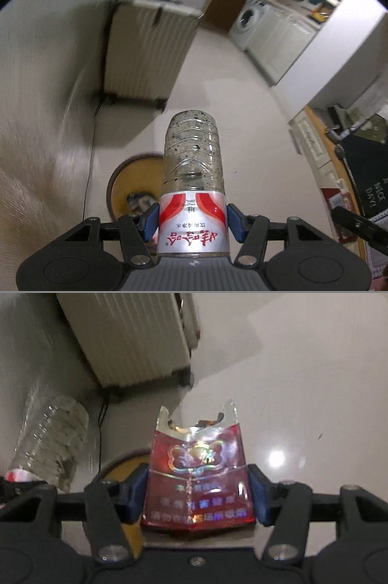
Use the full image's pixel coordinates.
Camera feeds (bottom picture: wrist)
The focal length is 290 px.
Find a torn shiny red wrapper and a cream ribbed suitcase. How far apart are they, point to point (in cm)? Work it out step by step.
Torn shiny red wrapper: at (197, 475), depth ~ 12.7 cm
Cream ribbed suitcase: at (124, 319), depth ~ 86.6 cm
Offset in the image plane ~ 36.9 cm
Depth offset = 86.6 - 12.7 = 73.9 cm
Total distance = sqrt(offset in the image plane**2 + depth offset**2) = sqrt(36.9**2 + 73.9**2) = 82.6 cm
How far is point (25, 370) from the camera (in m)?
0.58
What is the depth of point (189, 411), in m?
0.99
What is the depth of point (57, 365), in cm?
75.4
